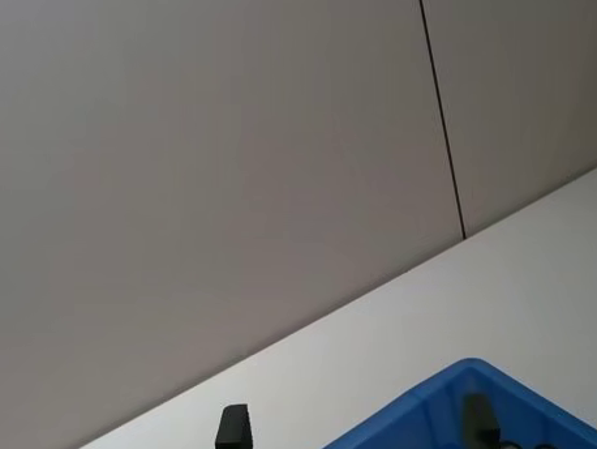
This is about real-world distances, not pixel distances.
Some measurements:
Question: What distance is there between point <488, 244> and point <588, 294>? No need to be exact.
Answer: I get 15 cm.

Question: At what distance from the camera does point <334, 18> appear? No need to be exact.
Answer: Around 52 cm.

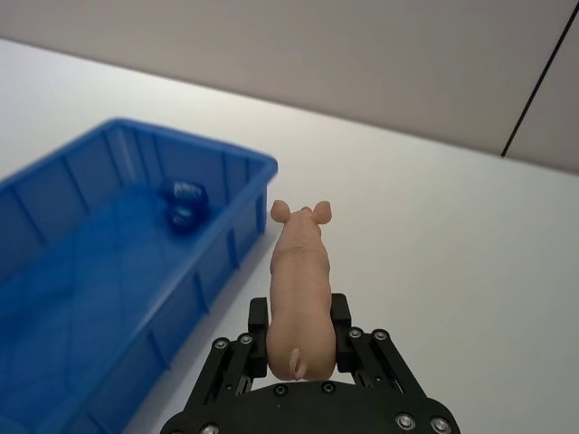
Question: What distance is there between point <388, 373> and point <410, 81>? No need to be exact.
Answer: I get 42 cm.

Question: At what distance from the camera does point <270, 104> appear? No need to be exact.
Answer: Around 54 cm.

